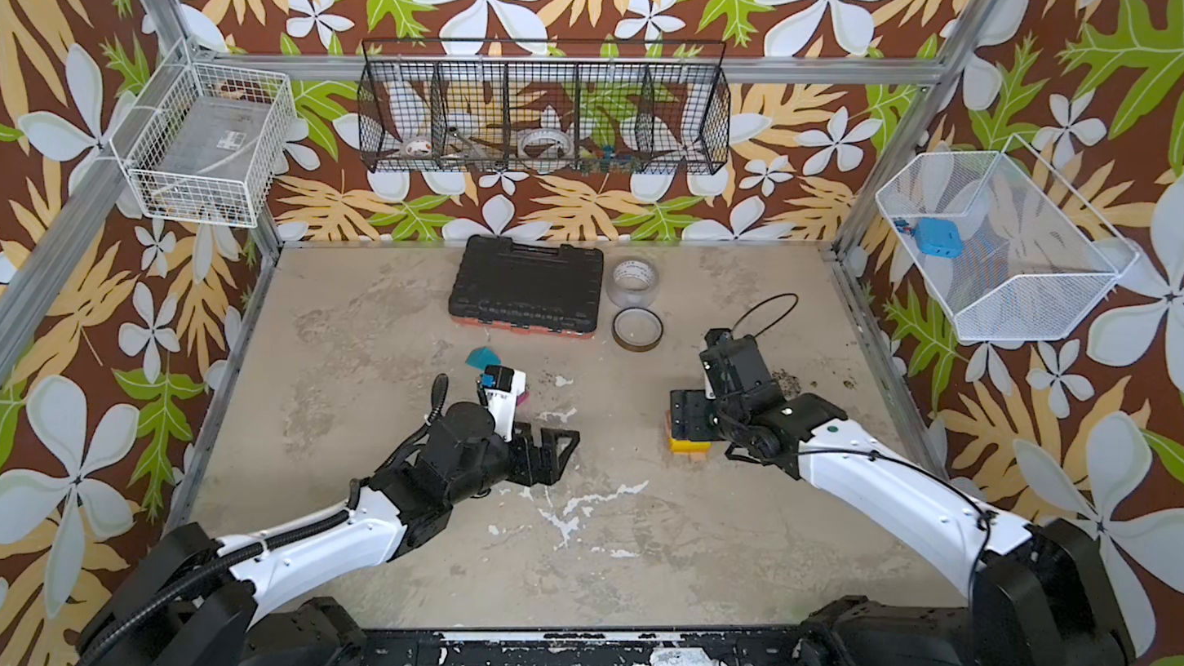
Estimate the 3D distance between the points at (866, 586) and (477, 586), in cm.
53.3
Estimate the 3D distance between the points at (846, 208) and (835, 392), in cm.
40.6
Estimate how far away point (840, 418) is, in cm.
59.7
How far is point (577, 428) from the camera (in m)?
0.97
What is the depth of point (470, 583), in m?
0.83
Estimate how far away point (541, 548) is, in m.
0.86
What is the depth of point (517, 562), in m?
0.84
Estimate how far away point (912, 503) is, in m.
0.49
